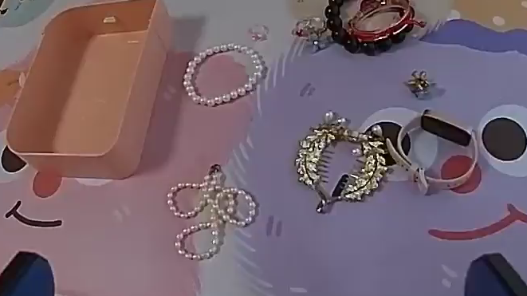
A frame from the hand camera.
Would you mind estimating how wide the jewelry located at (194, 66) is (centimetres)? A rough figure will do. 8
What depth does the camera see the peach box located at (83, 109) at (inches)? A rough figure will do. 18
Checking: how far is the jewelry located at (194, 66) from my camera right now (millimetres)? 464
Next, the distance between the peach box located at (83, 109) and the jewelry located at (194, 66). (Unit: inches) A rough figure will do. 5
